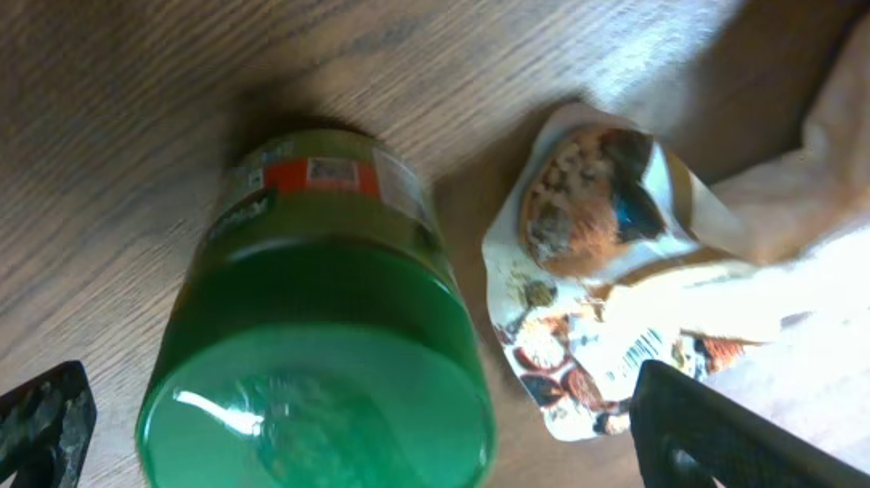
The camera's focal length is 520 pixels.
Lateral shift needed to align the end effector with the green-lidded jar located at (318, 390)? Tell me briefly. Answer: Maybe 0.8 cm left.
